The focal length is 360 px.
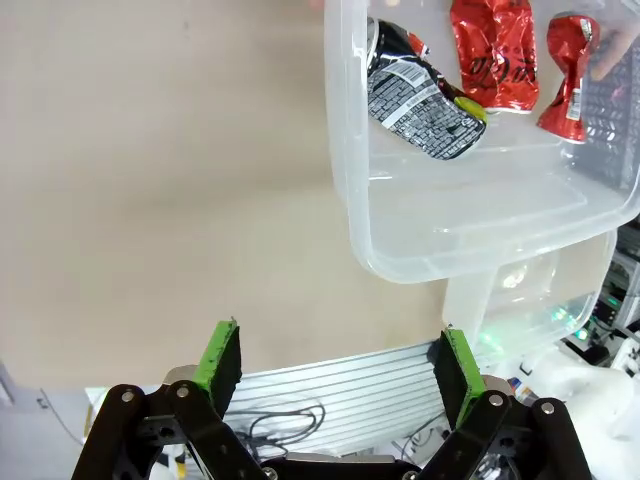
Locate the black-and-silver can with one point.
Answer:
(419, 95)

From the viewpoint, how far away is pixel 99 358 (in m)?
0.40

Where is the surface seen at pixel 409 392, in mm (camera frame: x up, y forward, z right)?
(-360, 820, 219)

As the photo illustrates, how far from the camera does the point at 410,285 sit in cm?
49.9

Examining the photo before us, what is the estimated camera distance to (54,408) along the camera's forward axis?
136.4cm

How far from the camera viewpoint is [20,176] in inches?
11.41

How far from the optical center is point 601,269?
1.672 ft

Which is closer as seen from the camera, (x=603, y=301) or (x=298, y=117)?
(x=298, y=117)

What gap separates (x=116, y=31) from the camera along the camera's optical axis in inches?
10.70

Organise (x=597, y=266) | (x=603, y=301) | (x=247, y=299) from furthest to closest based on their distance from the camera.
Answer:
(x=603, y=301), (x=597, y=266), (x=247, y=299)

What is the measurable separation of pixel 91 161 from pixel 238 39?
19.4 centimetres

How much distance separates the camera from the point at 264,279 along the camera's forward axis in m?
0.43

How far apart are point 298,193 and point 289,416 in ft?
1.78

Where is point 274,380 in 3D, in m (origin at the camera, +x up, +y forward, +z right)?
(-0.267, 0.678, -0.089)

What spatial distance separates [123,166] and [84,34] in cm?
14.9

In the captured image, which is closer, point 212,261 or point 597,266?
point 212,261

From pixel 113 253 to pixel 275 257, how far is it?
18.8 centimetres

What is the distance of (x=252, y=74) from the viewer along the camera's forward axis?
33.3 cm
